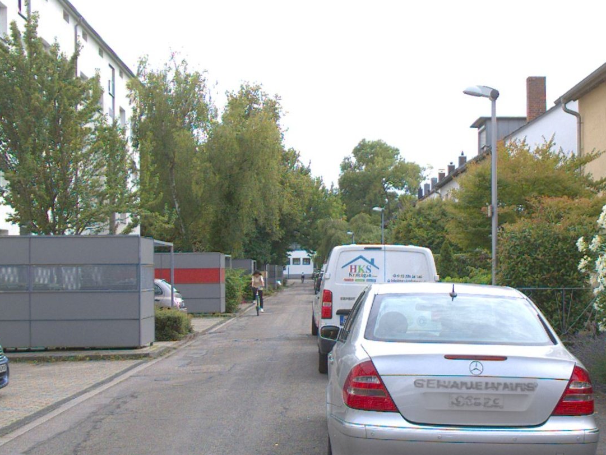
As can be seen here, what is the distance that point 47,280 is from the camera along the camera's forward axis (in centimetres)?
1904

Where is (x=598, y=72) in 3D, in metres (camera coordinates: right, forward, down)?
(6.88, 20.84, -3.46)

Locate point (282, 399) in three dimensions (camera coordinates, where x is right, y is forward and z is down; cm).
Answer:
(-24, 1103, 201)

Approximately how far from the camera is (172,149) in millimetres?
49598

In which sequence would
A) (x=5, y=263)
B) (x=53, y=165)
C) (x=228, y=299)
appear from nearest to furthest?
(x=5, y=263), (x=53, y=165), (x=228, y=299)

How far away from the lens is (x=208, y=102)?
167 ft

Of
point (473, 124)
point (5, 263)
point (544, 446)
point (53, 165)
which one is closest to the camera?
point (544, 446)

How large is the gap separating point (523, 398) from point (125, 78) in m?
56.1

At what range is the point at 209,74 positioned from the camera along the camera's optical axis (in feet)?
165

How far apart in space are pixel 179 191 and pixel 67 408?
40.2m

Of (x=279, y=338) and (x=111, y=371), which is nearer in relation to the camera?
(x=111, y=371)

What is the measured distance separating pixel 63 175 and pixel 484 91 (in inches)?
484

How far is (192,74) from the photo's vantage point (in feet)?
166

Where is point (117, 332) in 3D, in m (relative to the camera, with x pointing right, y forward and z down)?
(-3.85, 19.00, 2.09)

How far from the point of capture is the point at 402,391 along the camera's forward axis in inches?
213

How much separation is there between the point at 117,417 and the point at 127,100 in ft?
168

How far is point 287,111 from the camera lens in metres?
68.9

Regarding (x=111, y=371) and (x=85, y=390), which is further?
(x=111, y=371)

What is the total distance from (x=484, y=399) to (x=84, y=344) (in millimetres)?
14882

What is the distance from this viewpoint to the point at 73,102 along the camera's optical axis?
23.6 m

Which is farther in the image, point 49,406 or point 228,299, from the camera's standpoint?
point 228,299

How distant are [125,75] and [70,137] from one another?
36.4 meters

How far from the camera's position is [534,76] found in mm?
38853
